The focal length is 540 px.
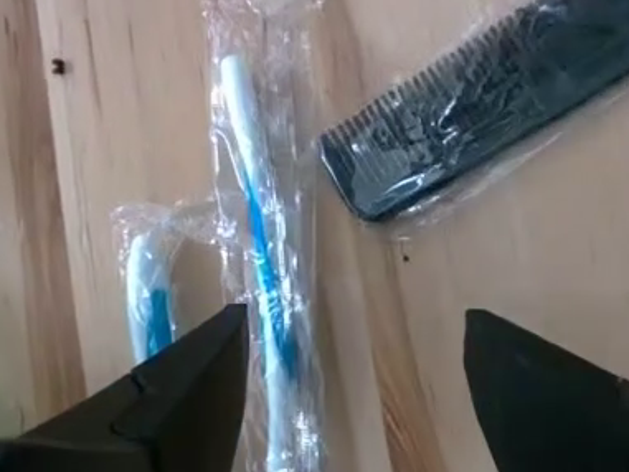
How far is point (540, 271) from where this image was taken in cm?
14.9

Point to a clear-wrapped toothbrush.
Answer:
(258, 261)

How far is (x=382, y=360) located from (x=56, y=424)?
107 mm

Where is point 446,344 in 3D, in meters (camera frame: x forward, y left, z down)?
(0.152, -0.038, 0.031)

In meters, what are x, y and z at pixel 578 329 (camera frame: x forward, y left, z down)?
(0.146, -0.072, 0.026)

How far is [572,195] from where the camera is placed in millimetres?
149

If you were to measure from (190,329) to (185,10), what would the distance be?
4.15 inches

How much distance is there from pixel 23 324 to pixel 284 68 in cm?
12.3

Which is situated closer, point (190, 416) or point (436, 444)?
point (190, 416)

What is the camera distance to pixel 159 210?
0.569 ft

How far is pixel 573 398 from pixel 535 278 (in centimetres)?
8.7

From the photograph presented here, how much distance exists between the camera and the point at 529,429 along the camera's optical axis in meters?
0.079

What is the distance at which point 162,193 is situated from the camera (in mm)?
174

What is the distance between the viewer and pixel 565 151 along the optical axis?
151 millimetres

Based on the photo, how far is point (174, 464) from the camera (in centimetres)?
6.4

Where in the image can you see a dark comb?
(519, 47)

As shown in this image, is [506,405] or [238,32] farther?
[238,32]

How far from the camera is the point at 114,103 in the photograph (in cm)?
18.1
